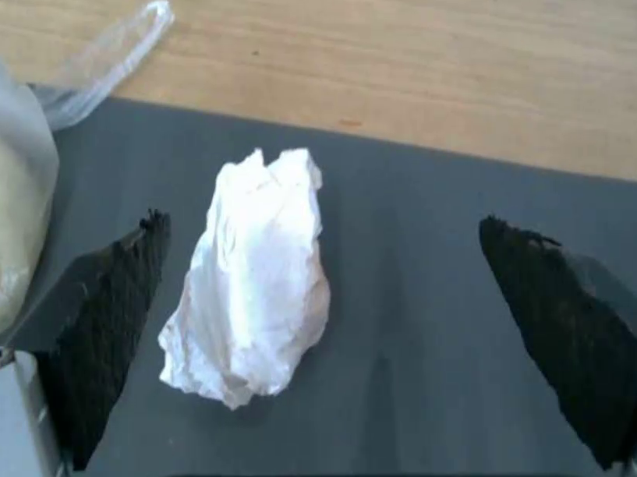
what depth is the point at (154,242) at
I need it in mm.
About 110 mm from the camera.
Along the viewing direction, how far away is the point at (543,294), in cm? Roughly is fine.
The point at (543,294) sits about 10 cm away.
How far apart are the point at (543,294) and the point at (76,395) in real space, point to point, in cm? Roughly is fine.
Best guess: 11 cm.
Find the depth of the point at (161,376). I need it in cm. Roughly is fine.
Its depth is about 13 cm.
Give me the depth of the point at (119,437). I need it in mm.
132 mm from the camera.
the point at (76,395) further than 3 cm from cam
yes
